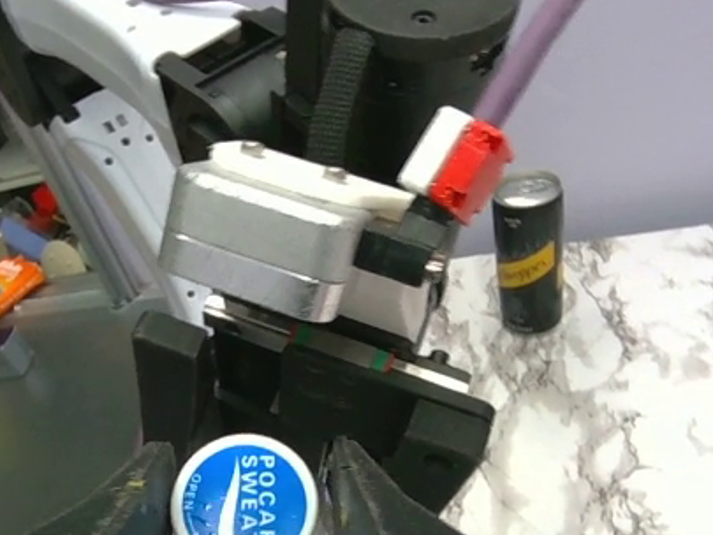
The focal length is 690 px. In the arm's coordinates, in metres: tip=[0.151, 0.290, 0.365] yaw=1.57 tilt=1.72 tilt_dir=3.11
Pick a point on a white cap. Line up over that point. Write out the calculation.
White cap: at (247, 497)
Going straight down, the gripper lands at: (252, 455)
Gap right in the picture ~ 0.000 m
Gap up in the picture ~ -0.013 m
Picture right, in the arm's axes = (cos(yaw), sin(yaw)) = (cos(1.57), sin(1.57)) = (0.001, 1.000)
Picture up, in the arm's axes = (-sin(yaw), cos(yaw)) = (-1.000, 0.001)
Move = gap right * picture right + gap up * picture up = 0.000 * (0.001, 1.000) + (-0.013) * (-1.000, 0.001) = (0.013, 0.000) m
Target = tip + move = (0.151, 0.290) + (0.013, 0.000) = (0.164, 0.290) m
Distance to move = sqrt(0.013**2 + 0.000**2) = 0.013 m
Lined up to begin with (within 0.02 m)? 0.013 < 0.02, so yes
